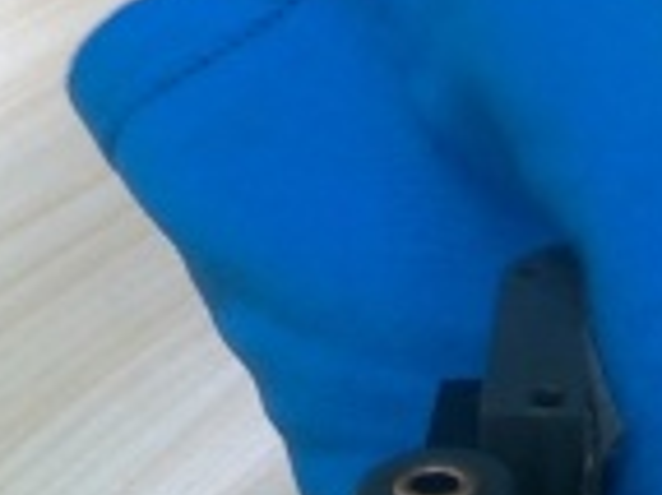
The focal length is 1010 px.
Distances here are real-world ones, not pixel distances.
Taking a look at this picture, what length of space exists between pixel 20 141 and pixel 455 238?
22.0 cm

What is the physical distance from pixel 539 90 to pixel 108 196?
233 millimetres

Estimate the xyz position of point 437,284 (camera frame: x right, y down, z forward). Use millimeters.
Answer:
(15, 5, 139)

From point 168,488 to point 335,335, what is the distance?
5.29 inches

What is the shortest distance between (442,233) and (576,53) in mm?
46

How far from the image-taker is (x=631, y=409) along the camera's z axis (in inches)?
3.30

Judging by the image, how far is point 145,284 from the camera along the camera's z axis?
30.0 cm

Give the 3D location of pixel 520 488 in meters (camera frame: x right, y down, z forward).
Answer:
(0.014, 0.018, 0.074)

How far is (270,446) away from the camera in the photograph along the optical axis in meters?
0.273

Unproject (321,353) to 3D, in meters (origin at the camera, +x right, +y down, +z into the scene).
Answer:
(-0.001, 0.015, 0.149)

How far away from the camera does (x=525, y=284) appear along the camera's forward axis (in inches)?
3.74

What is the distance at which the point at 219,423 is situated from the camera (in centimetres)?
27.6

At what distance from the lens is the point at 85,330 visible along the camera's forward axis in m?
0.292

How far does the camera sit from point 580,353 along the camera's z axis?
81 mm

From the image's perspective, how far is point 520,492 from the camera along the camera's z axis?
74 mm

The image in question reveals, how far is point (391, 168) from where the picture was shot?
0.142 m
